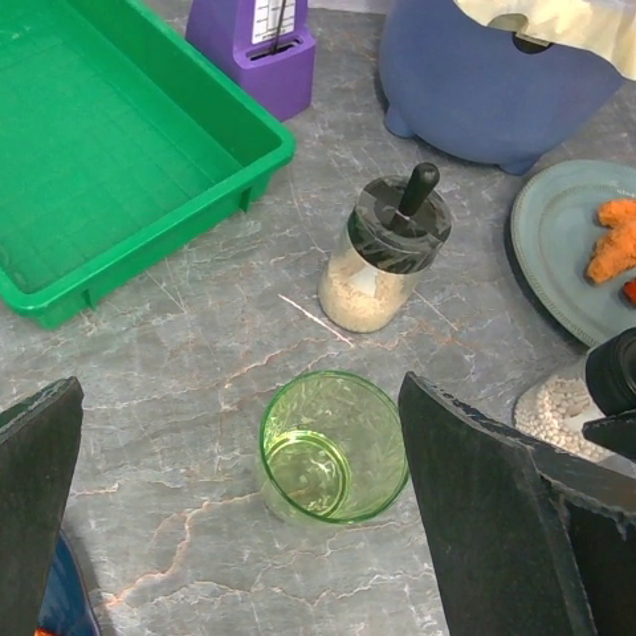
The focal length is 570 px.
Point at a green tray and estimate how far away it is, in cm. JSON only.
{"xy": [81, 146], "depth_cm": 48.7}
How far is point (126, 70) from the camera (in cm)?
53.5
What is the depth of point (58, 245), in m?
0.438
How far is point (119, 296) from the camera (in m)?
0.430
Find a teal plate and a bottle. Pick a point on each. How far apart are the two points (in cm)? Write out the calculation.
Teal plate: pixel (557, 231), depth ≈ 50.2 cm
Bottle: pixel (398, 225), depth ≈ 35.2 cm
Offset across the image ≈ 18.2 cm
Depth offset = 50.2 − 35.2 = 15.0 cm
Straight-line distance = √(offset across the image² + depth offset²) = √(18.2² + 15.0²) = 23.6 cm
